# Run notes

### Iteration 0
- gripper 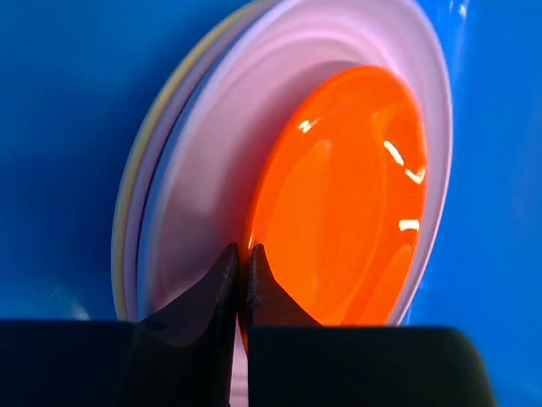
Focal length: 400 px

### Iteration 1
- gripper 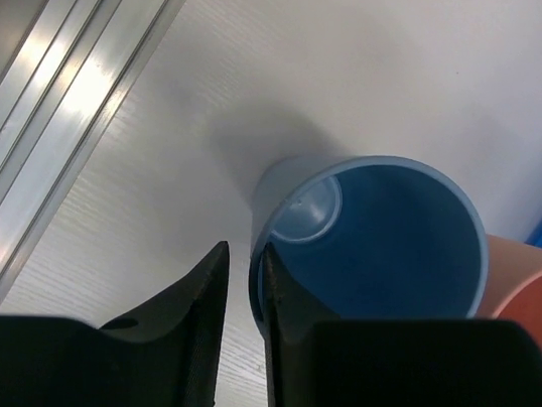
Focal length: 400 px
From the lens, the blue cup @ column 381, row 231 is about 22.4 centimetres away.
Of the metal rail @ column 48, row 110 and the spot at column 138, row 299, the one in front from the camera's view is the metal rail @ column 48, row 110.
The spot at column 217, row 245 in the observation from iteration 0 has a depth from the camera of 15.4 centimetres.
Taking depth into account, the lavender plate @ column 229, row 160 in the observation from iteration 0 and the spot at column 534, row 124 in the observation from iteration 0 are 23.9 centimetres apart.
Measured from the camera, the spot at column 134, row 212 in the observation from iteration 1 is 24.1 centimetres away.
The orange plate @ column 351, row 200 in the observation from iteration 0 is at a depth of 20.6 centimetres.
